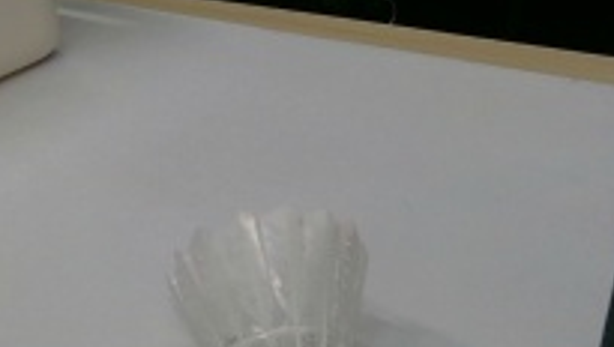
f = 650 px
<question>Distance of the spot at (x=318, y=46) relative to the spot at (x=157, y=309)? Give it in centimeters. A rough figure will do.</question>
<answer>25 cm</answer>
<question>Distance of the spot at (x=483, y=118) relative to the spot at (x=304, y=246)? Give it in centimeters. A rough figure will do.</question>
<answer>19 cm</answer>
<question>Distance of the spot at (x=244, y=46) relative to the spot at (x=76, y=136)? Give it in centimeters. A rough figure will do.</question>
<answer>14 cm</answer>
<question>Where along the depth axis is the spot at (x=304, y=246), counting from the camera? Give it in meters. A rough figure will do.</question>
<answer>0.17 m</answer>
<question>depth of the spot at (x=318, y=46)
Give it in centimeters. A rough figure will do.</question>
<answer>43 cm</answer>
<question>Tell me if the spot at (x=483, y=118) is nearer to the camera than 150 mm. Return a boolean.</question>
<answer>false</answer>
